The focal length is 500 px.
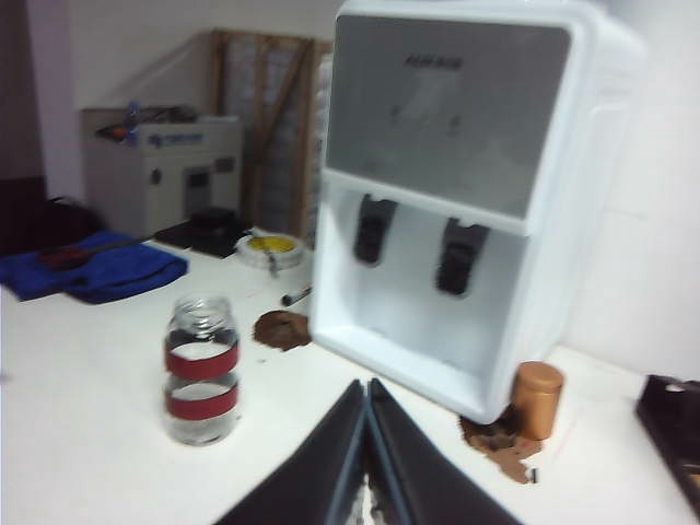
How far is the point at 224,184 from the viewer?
2314 millimetres

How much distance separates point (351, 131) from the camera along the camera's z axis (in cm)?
49.6

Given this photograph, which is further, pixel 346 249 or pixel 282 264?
pixel 282 264

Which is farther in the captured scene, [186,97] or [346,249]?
[186,97]

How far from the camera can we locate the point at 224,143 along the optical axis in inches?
86.23

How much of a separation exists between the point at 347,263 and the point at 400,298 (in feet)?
0.253

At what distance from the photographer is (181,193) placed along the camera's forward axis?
2101mm

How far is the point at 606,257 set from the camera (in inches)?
24.91

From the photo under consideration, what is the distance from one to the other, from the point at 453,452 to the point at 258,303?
354mm

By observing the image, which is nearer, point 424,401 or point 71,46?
point 424,401

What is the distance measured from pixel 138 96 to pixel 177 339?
84.58 inches

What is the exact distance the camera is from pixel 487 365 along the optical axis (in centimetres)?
53.0

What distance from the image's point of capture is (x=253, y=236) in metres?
0.898

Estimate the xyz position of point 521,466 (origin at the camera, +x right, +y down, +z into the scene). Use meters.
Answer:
(0.155, 0.193, 0.471)

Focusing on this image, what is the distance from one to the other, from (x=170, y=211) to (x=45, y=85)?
2.393 feet

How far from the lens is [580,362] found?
0.657 m

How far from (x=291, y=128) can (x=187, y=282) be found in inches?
70.45

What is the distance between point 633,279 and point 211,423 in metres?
0.521

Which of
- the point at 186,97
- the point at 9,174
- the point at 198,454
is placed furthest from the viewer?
the point at 9,174

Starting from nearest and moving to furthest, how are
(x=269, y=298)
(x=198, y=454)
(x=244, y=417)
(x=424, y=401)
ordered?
(x=198, y=454) → (x=244, y=417) → (x=424, y=401) → (x=269, y=298)

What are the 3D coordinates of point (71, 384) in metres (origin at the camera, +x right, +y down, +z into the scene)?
(-0.289, 0.125, 0.509)

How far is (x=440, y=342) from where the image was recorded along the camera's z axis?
22.54 inches

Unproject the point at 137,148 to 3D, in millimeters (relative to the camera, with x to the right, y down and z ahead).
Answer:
(-817, -423, 1866)
